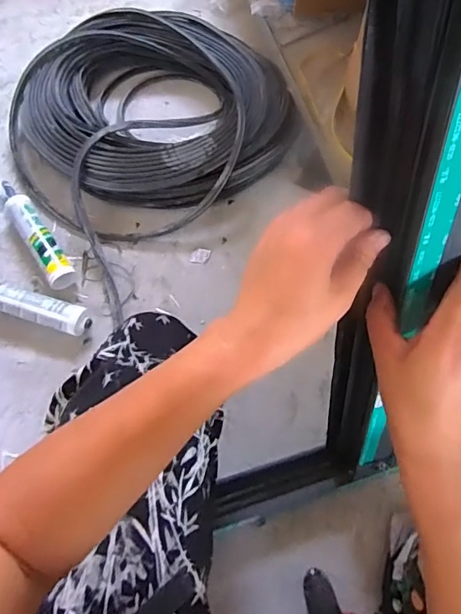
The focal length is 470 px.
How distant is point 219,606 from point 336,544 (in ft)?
0.62

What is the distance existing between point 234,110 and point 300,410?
0.61m

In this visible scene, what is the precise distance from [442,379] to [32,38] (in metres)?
1.36

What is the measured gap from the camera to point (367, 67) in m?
0.23

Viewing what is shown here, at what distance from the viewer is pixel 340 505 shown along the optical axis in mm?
796

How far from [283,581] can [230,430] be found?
0.22m

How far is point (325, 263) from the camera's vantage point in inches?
11.35

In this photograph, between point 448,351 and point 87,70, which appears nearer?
point 448,351

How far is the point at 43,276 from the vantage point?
36.83 inches

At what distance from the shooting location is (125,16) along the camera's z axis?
108.6 cm

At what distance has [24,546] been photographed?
0.33 meters

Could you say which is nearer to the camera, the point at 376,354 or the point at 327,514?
the point at 376,354

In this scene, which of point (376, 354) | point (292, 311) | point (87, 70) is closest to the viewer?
point (292, 311)

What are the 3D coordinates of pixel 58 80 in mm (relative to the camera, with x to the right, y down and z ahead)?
(-393, -526, 1036)

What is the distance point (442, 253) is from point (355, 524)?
0.61m

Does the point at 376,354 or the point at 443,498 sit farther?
the point at 376,354

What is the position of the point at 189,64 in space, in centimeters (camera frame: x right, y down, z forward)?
(-10.2, -60.5, 107.9)

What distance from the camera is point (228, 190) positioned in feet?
3.08

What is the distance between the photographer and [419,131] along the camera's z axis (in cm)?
23.2

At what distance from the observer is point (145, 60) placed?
1.08m

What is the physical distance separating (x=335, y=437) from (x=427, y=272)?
1.633 feet

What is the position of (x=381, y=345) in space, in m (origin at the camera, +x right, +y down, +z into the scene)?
(0.112, 0.025, 0.343)

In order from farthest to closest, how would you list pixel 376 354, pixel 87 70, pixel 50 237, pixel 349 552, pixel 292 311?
pixel 87 70 > pixel 50 237 > pixel 349 552 > pixel 376 354 > pixel 292 311
